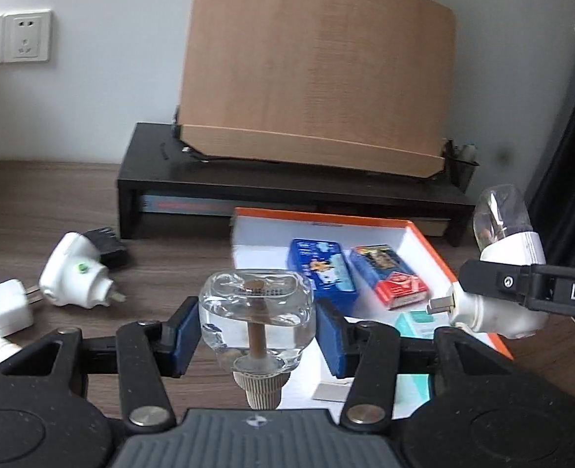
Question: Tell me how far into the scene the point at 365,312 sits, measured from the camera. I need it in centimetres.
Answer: 37.3 cm

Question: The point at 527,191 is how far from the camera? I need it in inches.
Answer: 33.4 in

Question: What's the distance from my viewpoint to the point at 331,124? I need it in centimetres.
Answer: 46.3 cm

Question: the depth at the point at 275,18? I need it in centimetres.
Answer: 39.6 cm

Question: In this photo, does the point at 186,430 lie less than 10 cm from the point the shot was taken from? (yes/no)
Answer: Yes

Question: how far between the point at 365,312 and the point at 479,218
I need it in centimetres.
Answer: 18.7 cm

